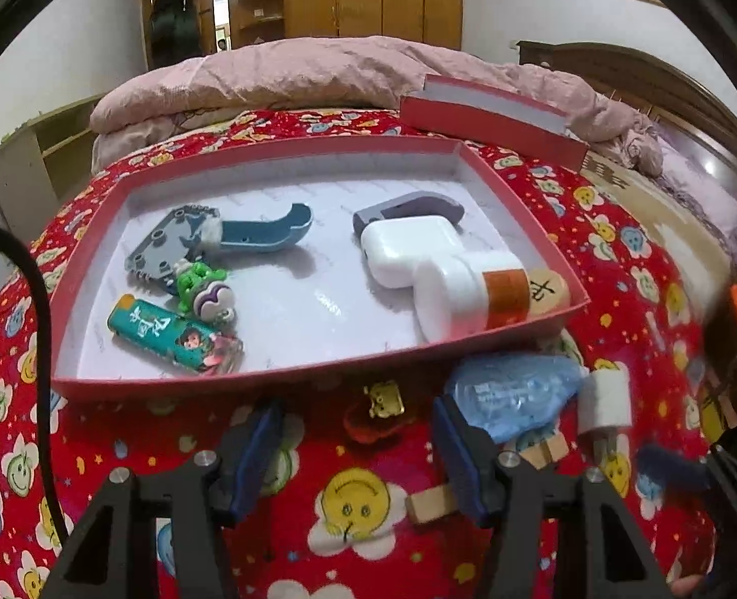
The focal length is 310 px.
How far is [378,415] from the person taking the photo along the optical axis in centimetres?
10.8

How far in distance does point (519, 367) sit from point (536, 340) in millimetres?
31

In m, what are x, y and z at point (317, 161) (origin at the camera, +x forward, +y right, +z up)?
(0.221, -0.038, 0.108)

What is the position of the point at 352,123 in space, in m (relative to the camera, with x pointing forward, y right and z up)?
(0.433, -0.022, 0.280)

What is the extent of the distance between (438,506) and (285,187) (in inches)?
8.76

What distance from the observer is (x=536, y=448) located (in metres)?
0.109

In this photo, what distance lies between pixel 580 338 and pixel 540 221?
103 millimetres

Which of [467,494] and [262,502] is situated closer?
[467,494]

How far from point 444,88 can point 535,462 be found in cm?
59.4

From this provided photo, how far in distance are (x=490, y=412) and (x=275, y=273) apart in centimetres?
12.7

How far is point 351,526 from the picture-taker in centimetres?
9.1

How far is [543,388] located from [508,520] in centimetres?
8.3

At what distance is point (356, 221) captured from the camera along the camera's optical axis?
7.02 inches

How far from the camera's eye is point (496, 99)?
0.444 metres

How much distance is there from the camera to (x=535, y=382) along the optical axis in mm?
120

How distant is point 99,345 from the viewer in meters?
0.121

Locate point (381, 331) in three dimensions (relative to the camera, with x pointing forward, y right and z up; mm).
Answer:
(146, 6, -15)

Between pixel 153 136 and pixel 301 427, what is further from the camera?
pixel 153 136

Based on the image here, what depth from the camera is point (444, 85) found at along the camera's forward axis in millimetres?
467

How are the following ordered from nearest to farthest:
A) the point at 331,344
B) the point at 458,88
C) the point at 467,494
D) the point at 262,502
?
the point at 467,494
the point at 262,502
the point at 331,344
the point at 458,88

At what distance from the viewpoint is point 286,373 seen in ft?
0.325

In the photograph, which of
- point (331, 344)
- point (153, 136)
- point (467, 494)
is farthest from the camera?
point (153, 136)

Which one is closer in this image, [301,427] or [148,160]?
[301,427]
